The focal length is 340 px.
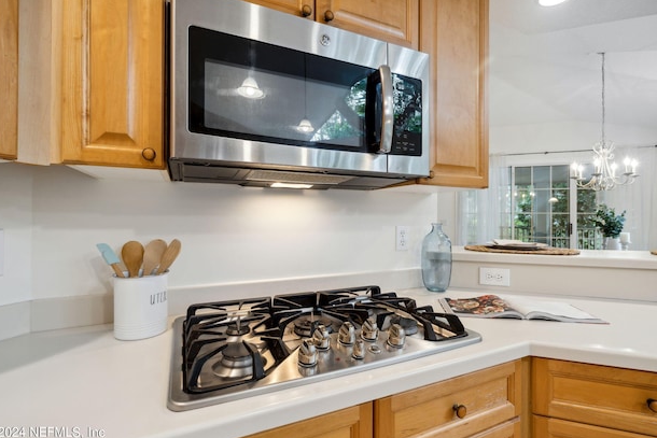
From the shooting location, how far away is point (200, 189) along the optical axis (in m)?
1.20

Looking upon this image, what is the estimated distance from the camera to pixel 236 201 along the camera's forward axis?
1.25 m

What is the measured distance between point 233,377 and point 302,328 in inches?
11.5

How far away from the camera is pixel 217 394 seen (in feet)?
2.01

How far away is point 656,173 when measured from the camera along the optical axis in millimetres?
4823

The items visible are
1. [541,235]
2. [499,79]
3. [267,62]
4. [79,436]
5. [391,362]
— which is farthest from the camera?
[541,235]

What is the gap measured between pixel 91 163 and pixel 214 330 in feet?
1.70

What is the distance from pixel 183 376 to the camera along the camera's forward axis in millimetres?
668

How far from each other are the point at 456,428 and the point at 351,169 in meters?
0.73

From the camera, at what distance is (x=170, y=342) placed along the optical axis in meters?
0.90

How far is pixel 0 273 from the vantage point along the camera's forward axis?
924mm

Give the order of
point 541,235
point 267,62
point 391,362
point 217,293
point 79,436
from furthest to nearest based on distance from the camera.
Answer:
point 541,235 → point 217,293 → point 267,62 → point 391,362 → point 79,436

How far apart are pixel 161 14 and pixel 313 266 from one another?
0.94 metres

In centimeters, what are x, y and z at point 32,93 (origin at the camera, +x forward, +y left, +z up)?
(77, 66, 28)

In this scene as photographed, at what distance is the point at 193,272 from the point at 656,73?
4400mm

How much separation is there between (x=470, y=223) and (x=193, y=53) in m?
5.53

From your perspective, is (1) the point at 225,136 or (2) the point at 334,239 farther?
(2) the point at 334,239

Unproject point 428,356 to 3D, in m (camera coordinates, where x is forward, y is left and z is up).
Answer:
(0.82, -0.24, -0.33)

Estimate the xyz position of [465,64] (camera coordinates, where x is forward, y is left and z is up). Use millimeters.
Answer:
(1293, -517, 583)

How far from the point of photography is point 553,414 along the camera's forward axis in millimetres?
915

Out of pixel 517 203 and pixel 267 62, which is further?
pixel 517 203

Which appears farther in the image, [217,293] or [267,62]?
[217,293]

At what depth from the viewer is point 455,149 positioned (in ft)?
4.14
